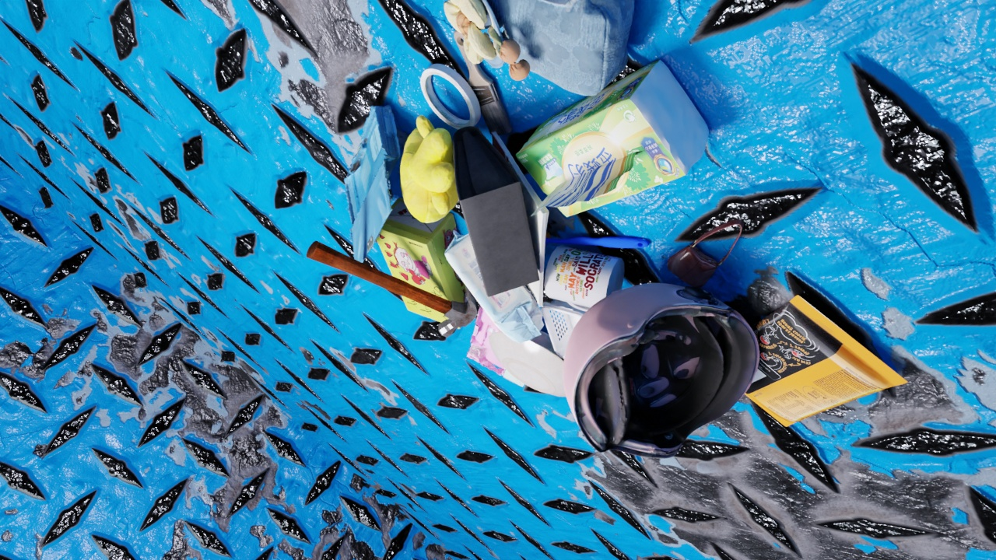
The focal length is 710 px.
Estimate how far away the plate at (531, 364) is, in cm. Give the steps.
Edges: (489, 342), (563, 380)
Physical span ~ 14.3 cm
Apparent span = sqrt((563 - 489)**2 + (380 - 342)**2) = 83 px
Depth = focal length * physical span / apparent span = 710 * 14.3 / 83 = 122.3 cm
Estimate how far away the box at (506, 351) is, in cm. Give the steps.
Edges: (471, 337), (562, 374)
Physical span ~ 17.8 cm
Apparent span = sqrt((562 - 471)**2 + (374 - 337)**2) = 98 px
Depth = focal length * physical span / apparent span = 710 * 17.8 / 98 = 129.0 cm
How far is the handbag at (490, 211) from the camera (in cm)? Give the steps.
Edges: (471, 126), (518, 287)
Physical span ~ 21.8 cm
Apparent span = sqrt((518 - 471)**2 + (287 - 126)**2) = 168 px
Depth = focal length * physical span / apparent span = 710 * 21.8 / 168 = 92.1 cm
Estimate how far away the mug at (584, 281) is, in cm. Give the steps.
Edges: (544, 271), (621, 287)
Physical span ~ 11.0 cm
Apparent span = sqrt((621 - 544)**2 + (287 - 271)**2) = 79 px
Depth = focal length * physical span / apparent span = 710 * 11.0 / 79 = 98.9 cm
